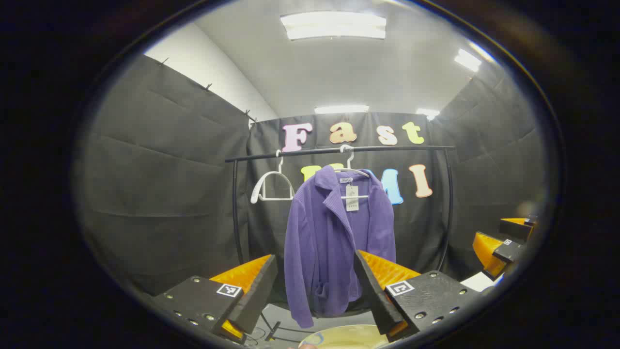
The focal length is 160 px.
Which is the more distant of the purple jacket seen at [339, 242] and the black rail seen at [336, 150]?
the black rail
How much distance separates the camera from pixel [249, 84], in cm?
approximately 203.1 cm
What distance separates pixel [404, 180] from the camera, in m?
approximately 1.105 m
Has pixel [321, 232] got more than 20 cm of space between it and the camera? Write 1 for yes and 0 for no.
1
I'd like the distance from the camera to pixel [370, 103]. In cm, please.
approximately 255.4 cm
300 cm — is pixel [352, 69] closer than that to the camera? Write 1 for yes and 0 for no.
1
